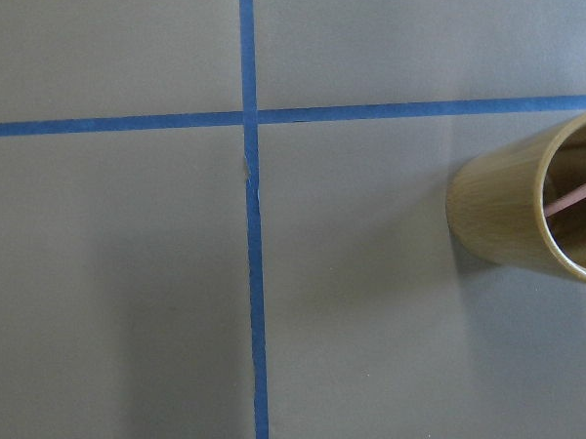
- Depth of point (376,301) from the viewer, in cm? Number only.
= 33.0
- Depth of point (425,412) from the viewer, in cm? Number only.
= 33.1
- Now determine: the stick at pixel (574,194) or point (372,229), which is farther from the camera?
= point (372,229)
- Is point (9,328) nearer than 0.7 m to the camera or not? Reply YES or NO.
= YES
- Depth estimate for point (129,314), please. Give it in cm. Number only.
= 33.5
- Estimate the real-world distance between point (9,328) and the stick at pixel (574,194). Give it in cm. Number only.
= 39.3
